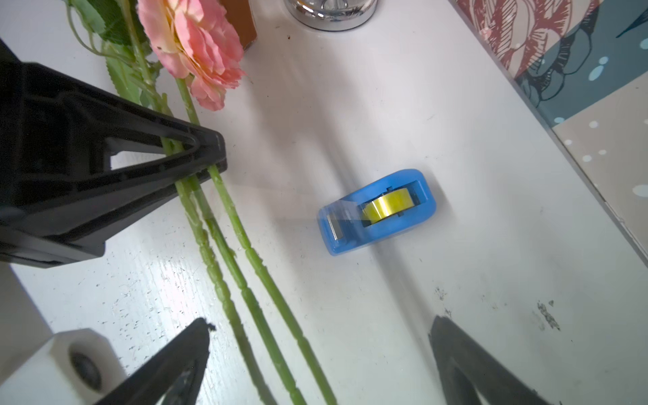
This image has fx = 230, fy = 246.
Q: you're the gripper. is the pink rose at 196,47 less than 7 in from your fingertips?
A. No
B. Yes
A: B
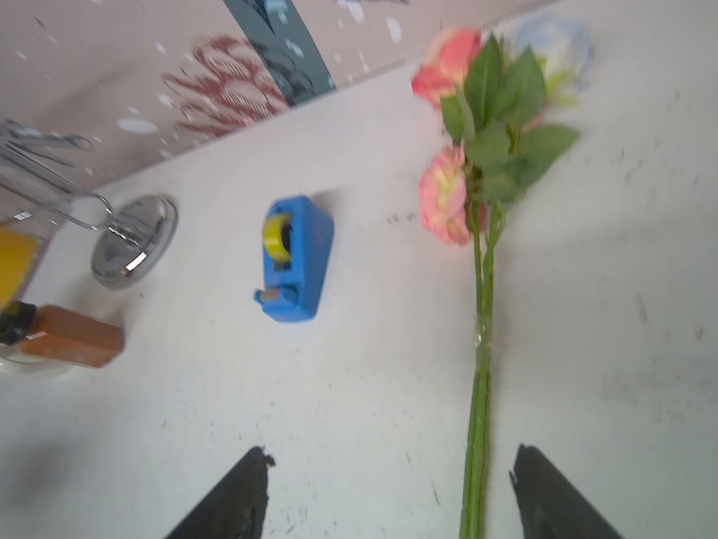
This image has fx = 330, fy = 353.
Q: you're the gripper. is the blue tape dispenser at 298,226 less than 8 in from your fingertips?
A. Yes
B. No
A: B
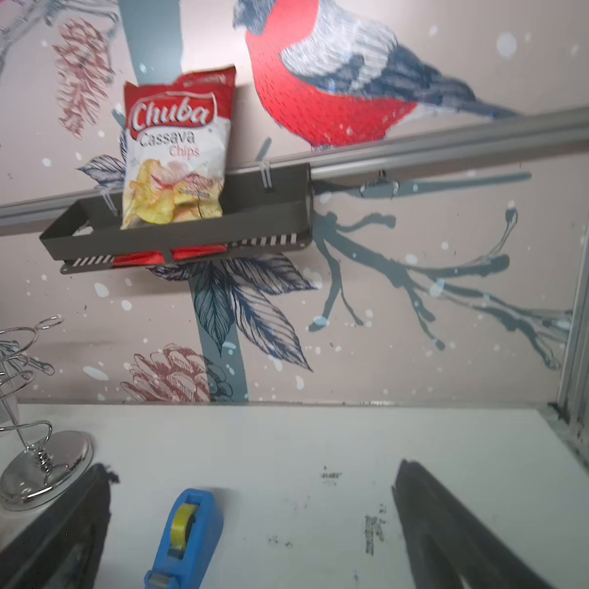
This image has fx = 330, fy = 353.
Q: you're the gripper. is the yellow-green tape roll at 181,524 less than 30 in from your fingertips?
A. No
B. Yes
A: B
